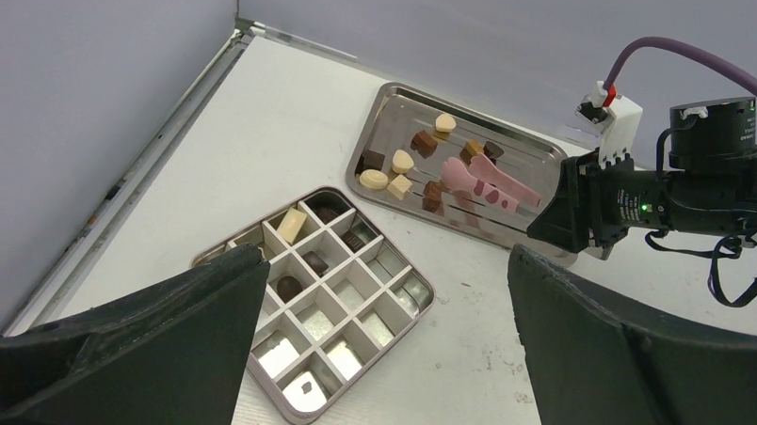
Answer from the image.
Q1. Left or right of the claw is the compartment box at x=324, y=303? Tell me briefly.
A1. Pretty sure it's left.

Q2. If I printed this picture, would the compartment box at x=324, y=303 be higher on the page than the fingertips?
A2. No.

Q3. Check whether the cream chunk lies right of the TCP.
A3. No.

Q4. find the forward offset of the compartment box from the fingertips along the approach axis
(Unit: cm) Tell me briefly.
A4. About 9.8 centimetres.

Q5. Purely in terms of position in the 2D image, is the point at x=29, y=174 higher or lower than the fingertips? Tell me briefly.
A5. The point at x=29, y=174 is higher in the 2D image.

